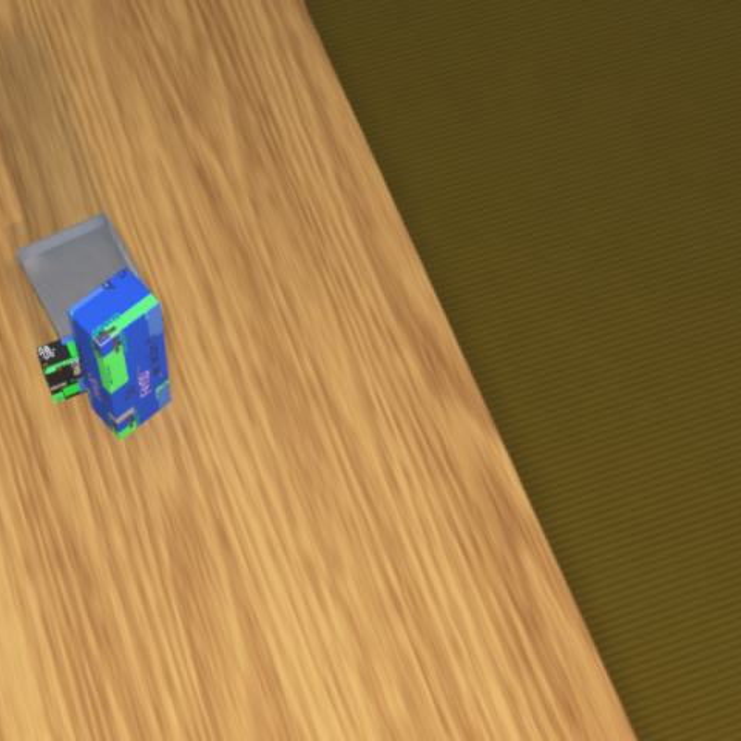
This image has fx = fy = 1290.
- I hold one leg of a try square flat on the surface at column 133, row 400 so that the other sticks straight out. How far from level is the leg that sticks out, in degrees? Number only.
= 0
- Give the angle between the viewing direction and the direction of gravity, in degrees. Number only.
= 26
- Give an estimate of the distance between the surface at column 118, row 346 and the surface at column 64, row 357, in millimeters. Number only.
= 104
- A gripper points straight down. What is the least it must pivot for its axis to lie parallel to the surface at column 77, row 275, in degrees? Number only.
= 90
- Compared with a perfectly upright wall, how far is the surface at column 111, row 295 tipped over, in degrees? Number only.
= 90
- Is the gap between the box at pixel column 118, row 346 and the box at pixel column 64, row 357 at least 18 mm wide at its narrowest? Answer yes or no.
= no
